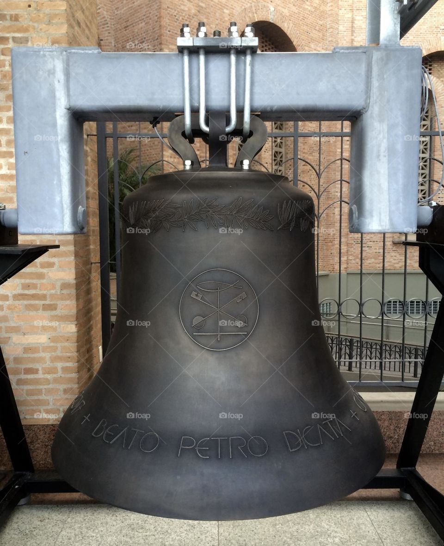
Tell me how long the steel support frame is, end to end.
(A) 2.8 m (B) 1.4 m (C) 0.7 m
B
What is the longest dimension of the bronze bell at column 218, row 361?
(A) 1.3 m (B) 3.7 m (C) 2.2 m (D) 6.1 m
A
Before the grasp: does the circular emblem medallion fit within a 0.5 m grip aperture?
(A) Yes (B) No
A
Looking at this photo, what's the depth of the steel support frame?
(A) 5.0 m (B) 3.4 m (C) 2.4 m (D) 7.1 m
C
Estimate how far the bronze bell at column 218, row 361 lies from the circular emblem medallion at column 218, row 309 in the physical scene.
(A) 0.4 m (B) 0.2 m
B
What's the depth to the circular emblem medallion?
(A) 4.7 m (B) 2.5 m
B
